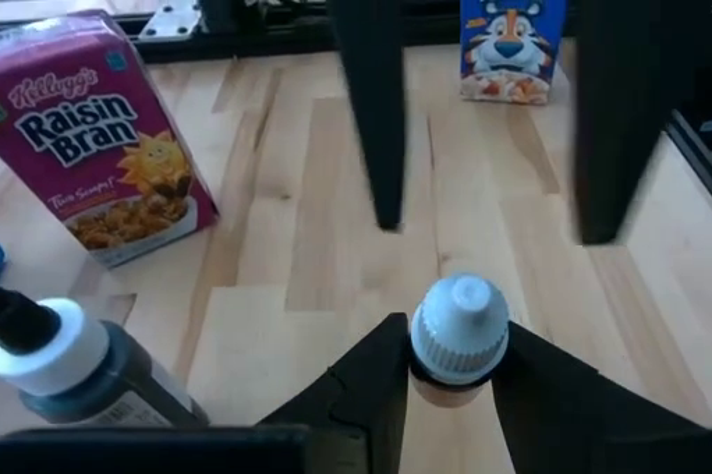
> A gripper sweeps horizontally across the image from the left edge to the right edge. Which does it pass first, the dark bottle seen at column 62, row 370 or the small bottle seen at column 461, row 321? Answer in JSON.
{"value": "the dark bottle"}
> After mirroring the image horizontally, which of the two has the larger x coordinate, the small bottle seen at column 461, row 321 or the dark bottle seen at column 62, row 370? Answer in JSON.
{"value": "the dark bottle"}
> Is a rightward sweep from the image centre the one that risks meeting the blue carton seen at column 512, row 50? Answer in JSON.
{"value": "yes"}
